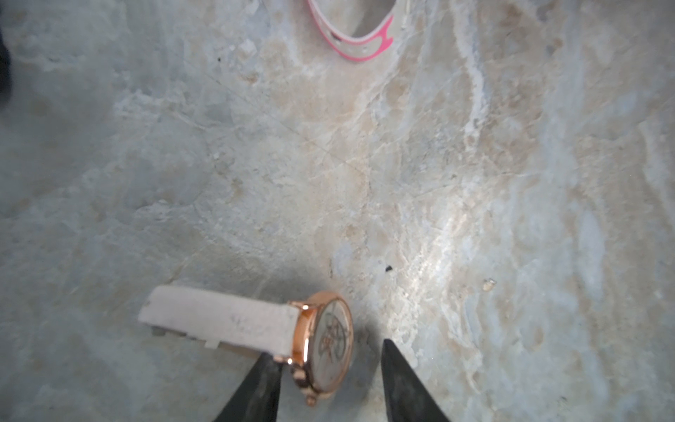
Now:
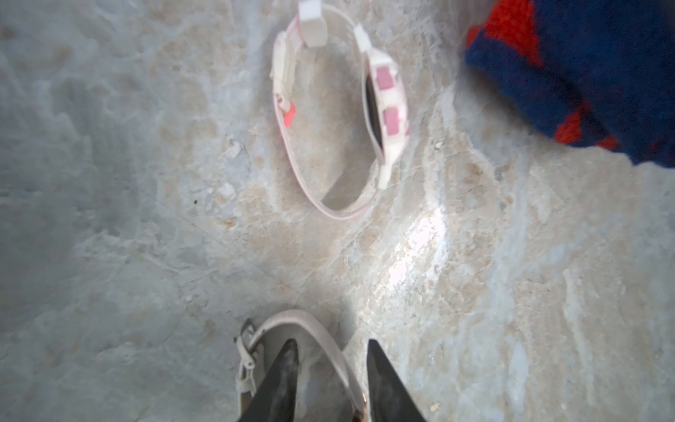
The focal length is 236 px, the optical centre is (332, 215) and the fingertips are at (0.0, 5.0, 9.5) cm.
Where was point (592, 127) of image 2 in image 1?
out of view
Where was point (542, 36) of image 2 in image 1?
out of view
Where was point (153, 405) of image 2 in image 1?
[187, 265]
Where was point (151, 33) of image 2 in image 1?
out of view
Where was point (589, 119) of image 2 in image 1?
out of view
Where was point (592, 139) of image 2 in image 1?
out of view
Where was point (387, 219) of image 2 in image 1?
[415, 69]
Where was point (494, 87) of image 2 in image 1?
out of view
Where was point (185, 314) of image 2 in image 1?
[213, 172]
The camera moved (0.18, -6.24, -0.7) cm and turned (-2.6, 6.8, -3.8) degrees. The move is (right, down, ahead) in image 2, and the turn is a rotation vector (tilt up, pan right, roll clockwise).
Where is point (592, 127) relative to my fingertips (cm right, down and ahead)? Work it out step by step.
Match in image 1: out of view, so can't triangulate
Depth ~ 9.7 cm
Right of the camera ~ 10.7 cm
Down from the camera ~ -3.4 cm
From the fingertips = (right, down, depth) - fingertips = (10.7, -3.4, 9.7) - (0.0, 5.0, 9.5) = (10.7, -8.4, 0.2) cm
Between the fingers? no
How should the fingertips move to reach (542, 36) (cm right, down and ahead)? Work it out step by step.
Match in image 1: out of view, so can't triangulate
Depth ~ 8.2 cm
Right of the camera ~ 7.3 cm
Down from the camera ~ -5.8 cm
From the fingertips = (right, down, depth) - fingertips = (7.3, -5.8, 8.2) - (0.0, 5.0, 9.5) = (7.3, -10.8, -1.3) cm
Between the fingers? no
